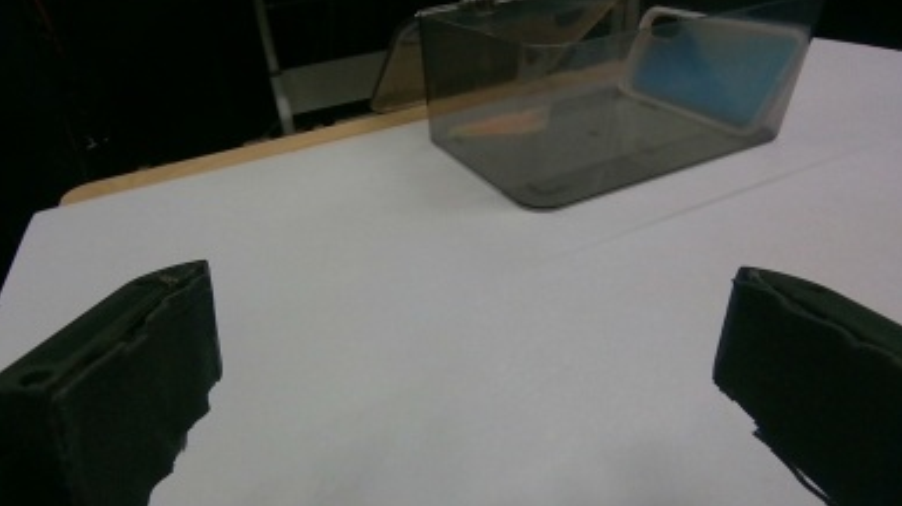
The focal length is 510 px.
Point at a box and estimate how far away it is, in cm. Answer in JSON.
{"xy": [607, 83], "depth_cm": 28.4}
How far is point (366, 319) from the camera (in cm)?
25.1
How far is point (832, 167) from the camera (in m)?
0.34
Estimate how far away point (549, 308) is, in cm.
24.6
